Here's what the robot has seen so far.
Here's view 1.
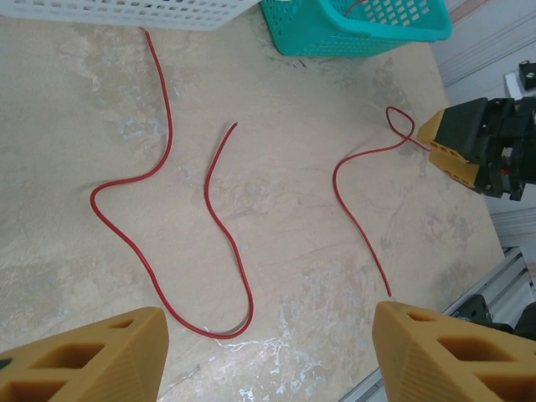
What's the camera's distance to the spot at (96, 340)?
roughly 7 centimetres

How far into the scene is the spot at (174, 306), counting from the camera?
roughly 26 centimetres

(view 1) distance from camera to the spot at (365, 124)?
roughly 46 centimetres

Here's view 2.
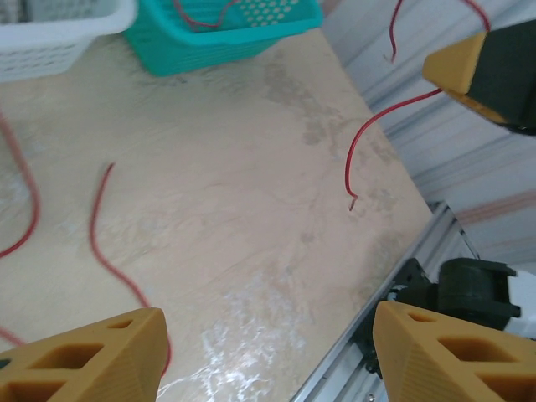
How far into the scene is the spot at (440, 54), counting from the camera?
roughly 21 centimetres

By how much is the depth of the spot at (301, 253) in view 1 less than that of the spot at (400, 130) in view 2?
34 centimetres

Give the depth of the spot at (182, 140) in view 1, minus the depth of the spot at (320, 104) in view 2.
-25 centimetres

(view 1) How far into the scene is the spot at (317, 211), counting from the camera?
roughly 37 centimetres

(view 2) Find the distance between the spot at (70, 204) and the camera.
roughly 29 centimetres

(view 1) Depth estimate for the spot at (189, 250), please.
roughly 28 centimetres

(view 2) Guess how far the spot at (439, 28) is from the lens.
roughly 57 centimetres

